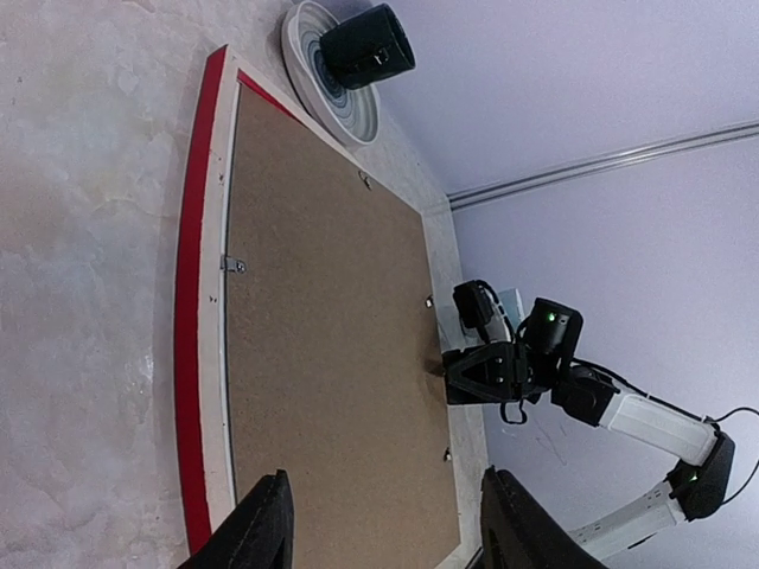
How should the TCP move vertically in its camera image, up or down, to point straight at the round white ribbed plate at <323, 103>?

up

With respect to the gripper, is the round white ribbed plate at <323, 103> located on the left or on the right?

left

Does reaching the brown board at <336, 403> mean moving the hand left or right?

left

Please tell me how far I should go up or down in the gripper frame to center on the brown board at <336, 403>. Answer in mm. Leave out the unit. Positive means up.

-121

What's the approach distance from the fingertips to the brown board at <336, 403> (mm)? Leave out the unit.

167

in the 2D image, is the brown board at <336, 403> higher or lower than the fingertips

higher

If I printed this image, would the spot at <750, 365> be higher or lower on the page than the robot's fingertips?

higher

